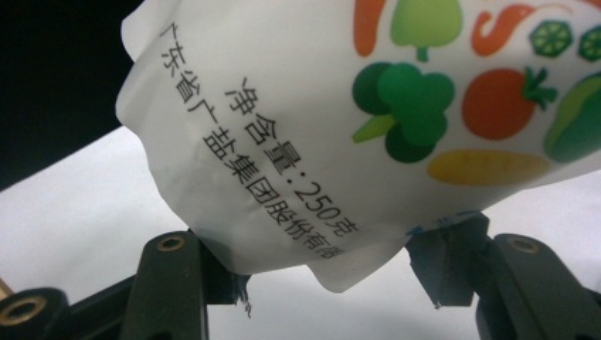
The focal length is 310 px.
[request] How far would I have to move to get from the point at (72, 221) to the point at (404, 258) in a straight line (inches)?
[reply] 10.1
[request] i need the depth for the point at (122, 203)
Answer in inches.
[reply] 10.1
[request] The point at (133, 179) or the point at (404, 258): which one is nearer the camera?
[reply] point at (404, 258)
